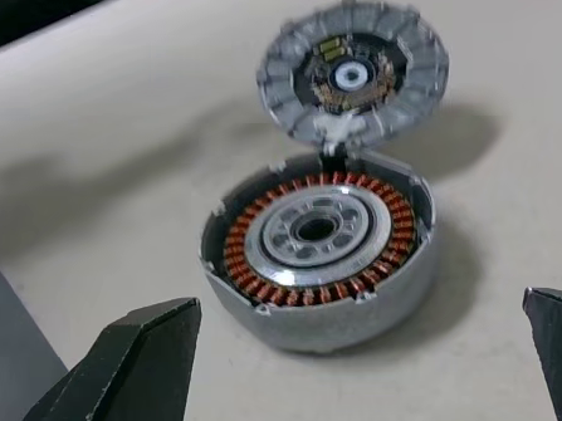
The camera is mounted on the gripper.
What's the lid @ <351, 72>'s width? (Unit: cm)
I'd say 9.0 cm.

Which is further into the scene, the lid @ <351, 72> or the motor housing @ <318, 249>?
The lid is the more distant one.

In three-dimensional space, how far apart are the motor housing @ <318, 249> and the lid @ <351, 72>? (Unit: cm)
I'd say 10.4 cm.

